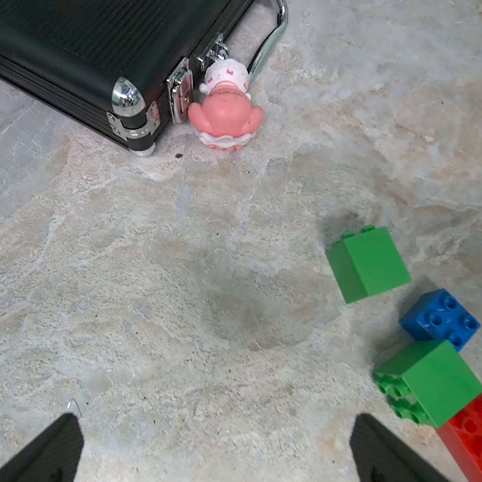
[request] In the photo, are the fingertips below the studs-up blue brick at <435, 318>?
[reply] yes
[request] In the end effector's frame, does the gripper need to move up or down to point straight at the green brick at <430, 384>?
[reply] down
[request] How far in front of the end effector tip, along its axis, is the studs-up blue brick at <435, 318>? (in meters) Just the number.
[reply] 0.092
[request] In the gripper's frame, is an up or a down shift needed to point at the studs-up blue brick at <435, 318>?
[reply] down
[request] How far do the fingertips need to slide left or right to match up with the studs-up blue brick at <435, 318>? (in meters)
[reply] right: 0.147
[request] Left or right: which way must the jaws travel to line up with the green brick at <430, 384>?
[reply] right
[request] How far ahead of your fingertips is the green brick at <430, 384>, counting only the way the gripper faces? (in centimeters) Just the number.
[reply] 5.9
